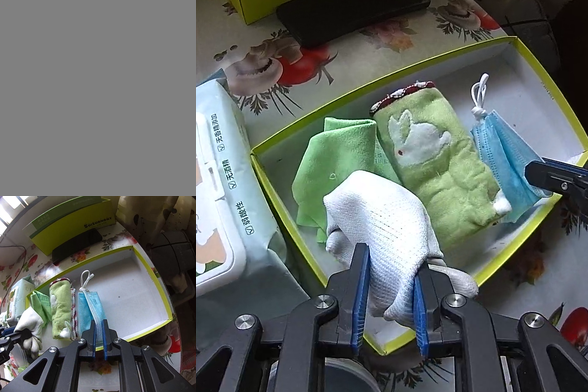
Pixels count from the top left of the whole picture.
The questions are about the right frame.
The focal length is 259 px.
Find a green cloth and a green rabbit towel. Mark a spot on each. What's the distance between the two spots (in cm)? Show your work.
Green cloth: pixel (339, 165), depth: about 15.3 cm
Green rabbit towel: pixel (435, 161), depth: about 16.6 cm
Gap across the image: about 6.1 cm
Depth gap = 16.6 - 15.3 = 1.3 cm
Distance = sqrt(gap across the image^2 + depth gap^2) = sqrt(6.1^2 + 1.3^2) = 6.2 cm
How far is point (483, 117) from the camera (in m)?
0.188
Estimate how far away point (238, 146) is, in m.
0.124
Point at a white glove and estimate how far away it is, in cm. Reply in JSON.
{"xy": [389, 224], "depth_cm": 10.8}
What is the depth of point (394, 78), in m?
0.177
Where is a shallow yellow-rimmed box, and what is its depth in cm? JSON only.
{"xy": [528, 97], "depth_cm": 24.4}
